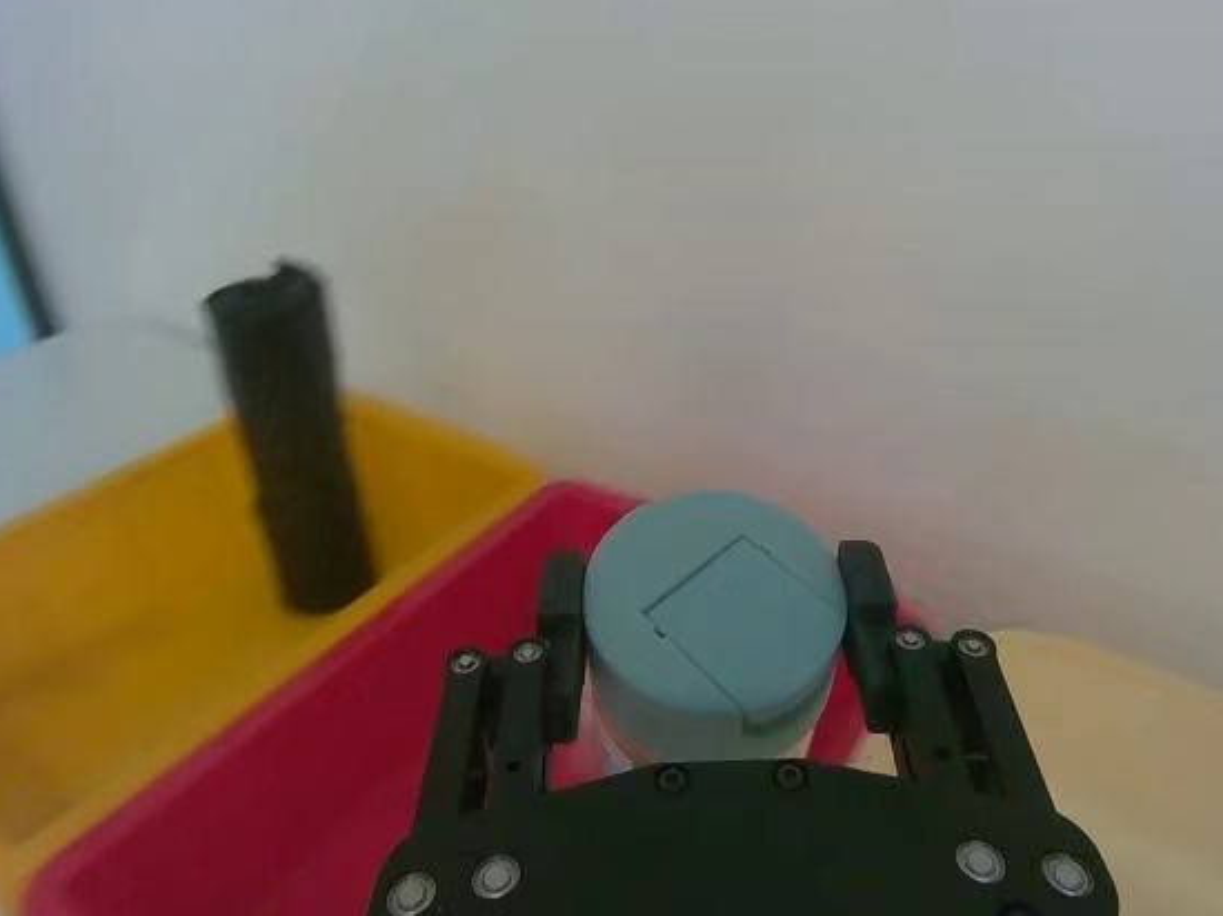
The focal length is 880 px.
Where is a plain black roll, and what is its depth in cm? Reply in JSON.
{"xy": [267, 321], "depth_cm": 33.9}
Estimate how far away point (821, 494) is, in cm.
43.2
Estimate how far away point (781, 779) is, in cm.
11.1
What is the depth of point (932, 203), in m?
0.343
